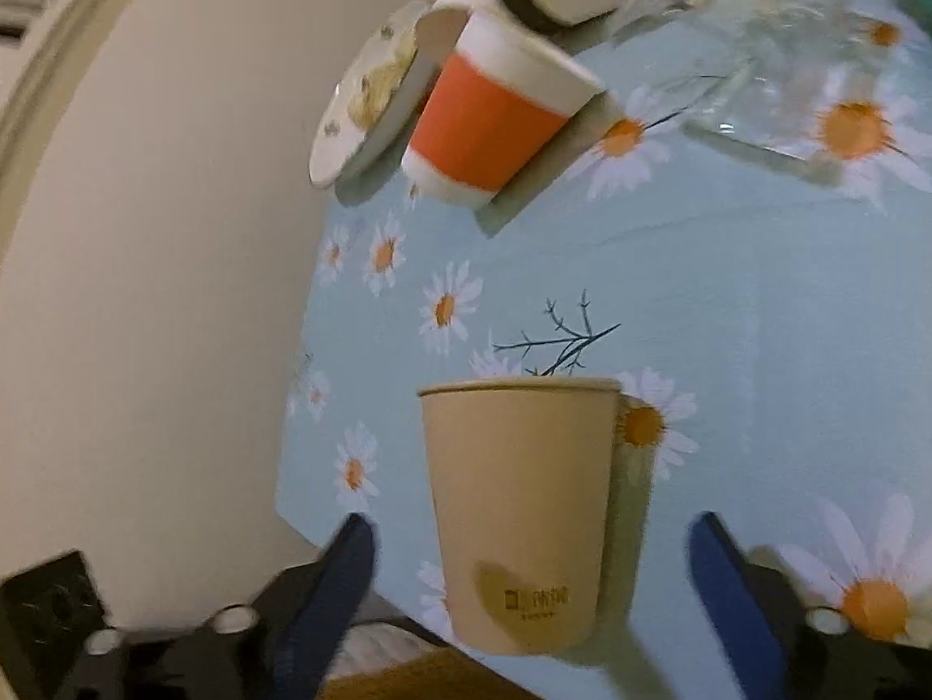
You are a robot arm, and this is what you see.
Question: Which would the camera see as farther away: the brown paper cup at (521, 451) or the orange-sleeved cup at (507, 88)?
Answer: orange-sleeved cup

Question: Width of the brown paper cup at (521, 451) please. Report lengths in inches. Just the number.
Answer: 2.2

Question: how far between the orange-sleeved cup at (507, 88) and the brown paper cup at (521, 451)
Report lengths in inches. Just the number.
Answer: 6.2

